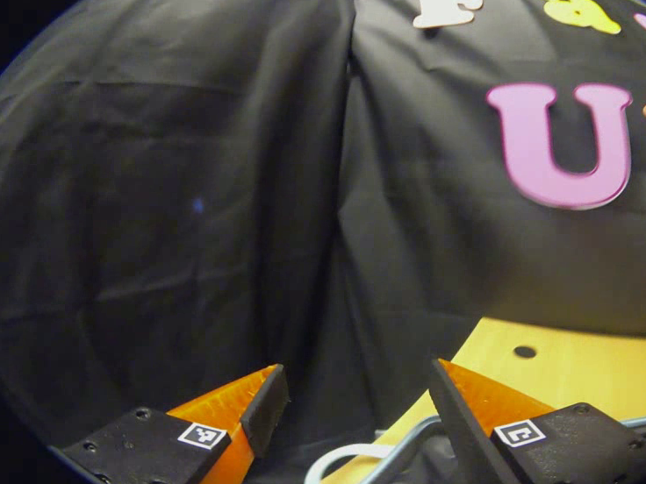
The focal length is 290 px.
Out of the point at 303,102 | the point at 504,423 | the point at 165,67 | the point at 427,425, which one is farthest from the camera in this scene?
the point at 303,102

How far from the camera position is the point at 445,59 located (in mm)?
475

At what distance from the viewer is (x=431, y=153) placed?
1.890 ft

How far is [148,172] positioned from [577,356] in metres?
0.94

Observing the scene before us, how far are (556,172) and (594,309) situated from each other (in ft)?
1.20

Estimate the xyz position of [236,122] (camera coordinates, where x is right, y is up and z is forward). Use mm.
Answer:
(-184, 276, 511)

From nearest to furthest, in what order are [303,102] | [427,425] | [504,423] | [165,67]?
[504,423], [427,425], [165,67], [303,102]

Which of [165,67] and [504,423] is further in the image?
[165,67]

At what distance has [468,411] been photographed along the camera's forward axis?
7.7 cm

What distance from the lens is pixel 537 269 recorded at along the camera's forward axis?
0.48 m

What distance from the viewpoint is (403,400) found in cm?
83.8

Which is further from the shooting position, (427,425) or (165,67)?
(165,67)

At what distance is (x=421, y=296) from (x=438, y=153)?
0.42 m

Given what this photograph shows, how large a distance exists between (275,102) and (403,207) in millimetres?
417

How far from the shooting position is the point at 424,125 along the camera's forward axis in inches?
22.19

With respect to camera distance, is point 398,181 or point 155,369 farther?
point 398,181

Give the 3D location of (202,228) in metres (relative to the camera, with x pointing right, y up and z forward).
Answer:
(-0.231, 0.030, 0.500)

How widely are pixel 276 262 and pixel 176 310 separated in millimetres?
250

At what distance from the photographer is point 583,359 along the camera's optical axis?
0.33m

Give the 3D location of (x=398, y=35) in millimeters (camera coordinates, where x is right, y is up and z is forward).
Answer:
(169, 615, 522)

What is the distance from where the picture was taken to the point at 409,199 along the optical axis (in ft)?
2.13

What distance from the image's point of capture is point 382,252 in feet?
2.39

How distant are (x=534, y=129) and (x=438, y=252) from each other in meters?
0.40
